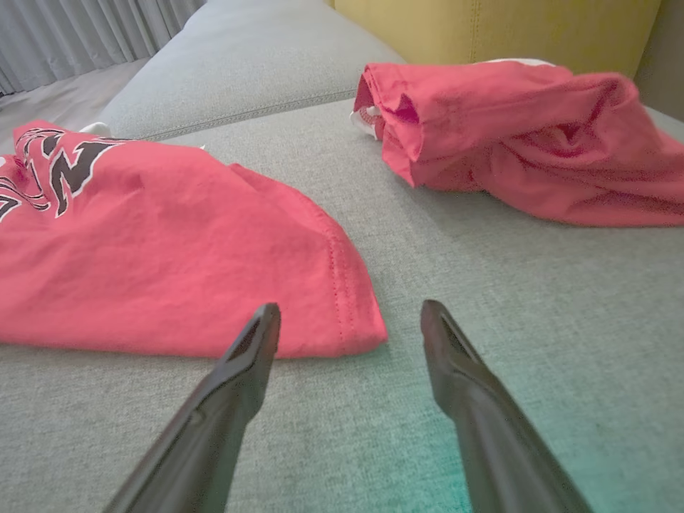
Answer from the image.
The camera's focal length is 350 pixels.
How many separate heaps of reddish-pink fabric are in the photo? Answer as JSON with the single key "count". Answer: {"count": 2}
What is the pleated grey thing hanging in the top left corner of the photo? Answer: a curtain
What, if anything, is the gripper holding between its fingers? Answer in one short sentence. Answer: The gripper is not holding anything.
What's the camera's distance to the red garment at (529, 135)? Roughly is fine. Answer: 15 cm
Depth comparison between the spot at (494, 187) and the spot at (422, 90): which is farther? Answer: The spot at (494, 187)
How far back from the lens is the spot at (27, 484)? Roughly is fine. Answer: 11 cm
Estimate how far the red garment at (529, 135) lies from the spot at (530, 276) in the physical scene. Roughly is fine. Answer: 6 cm
